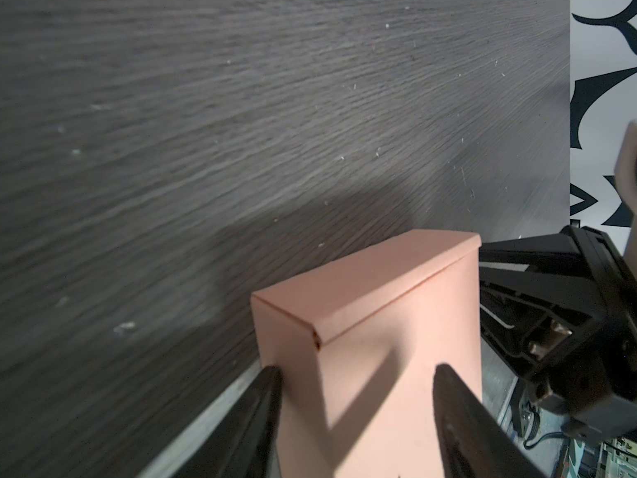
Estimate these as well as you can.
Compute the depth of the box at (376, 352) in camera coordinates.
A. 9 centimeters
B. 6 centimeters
A. 9 centimeters
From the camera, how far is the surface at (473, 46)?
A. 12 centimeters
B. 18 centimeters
B. 18 centimeters
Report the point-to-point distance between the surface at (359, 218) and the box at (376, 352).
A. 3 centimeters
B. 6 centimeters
B. 6 centimeters
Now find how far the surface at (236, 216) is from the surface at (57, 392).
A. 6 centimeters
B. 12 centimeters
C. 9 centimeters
A. 6 centimeters
